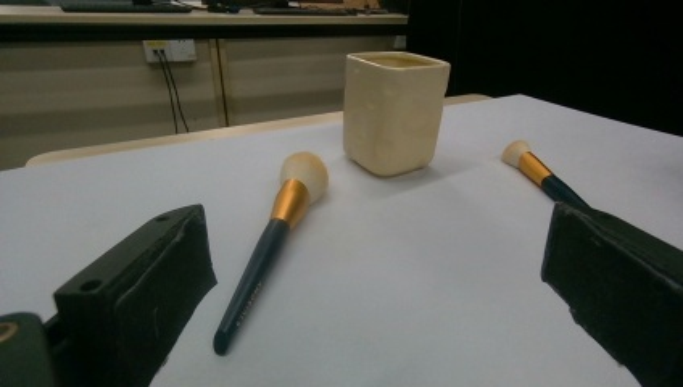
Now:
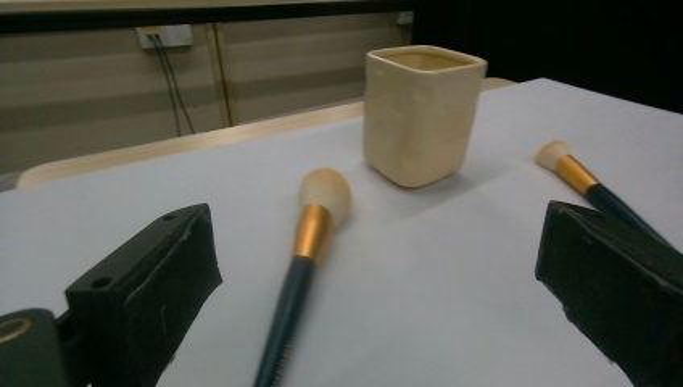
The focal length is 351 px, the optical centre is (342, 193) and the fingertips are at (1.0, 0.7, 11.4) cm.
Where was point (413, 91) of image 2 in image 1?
[384, 85]
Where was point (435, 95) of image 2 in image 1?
[404, 90]
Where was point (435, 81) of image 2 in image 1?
[403, 77]
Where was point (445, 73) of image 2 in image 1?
[412, 70]
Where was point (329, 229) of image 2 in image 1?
[305, 202]
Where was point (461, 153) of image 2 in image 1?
[431, 148]
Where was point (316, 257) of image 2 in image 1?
[291, 222]
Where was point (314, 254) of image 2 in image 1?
[289, 219]
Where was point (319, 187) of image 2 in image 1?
[298, 166]
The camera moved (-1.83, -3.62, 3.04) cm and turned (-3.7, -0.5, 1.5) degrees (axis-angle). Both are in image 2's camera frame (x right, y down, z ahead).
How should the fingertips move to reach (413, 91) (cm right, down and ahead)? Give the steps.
Match in image 1: (384, 85)
Lens distortion: small
Without the rotation = (384, 85) rotated by (3.7, 0.5, -1.5) degrees = (385, 58)
Shift in y = 58 - 91 = -33 px
Pixels from centre = 58 - 193 = -135 px
Depth = (focal length * move down - pixels from centre * move ahead) / shift = (351 * (-3.62) - (-135) * 3.04) / (-33) = (-1270.62 - (-410.4)) / (-33) = -860.22 / (-33) = 26.1 cm
Right of the camera = (x - centre x) * depth / focal length = (413 - 342) * 26.1 / 351 = 5.3 cm
Down from the camera = (y - centre y) * depth / focal length = (91 - 193) * 26.1 / 351 = -7.6 cm
Offset = (right, down, depth) - fingertips = (5.3, -7.6, 26.1) - (1.0, 0.7, 11.4) = (4.3, -8.3, 14.7) cm
Between the fingers? no
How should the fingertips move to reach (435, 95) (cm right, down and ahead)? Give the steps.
Match in image 1: (404, 90)
Lens distortion: small
Without the rotation = (404, 90) rotated by (3.7, 0.5, -1.5) degrees = (405, 63)
Shift in y = 63 - 95 = -32 px
Pixels from centre = 63 - 193 = -130 px
Depth = (focal length * move down - pixels from centre * move ahead) / shift = (351 * (-3.62) - (-130) * 3.04) / (-32) = (-1270.62 - (-395.2)) / (-32) = -875.42 / (-32) = 27.4 cm
Right of the camera = (x - centre x) * depth / focal length = (435 - 342) * 27.4 / 351 = 7.3 cm
Down from the camera = (y - centre y) * depth / focal length = (95 - 193) * 27.4 / 351 = -7.7 cm
Offset = (right, down, depth) - fingertips = (7.3, -7.7, 27.4) - (1.0, 0.7, 11.4) = (6.3, -8.4, 16.0) cm
Between the fingers? no
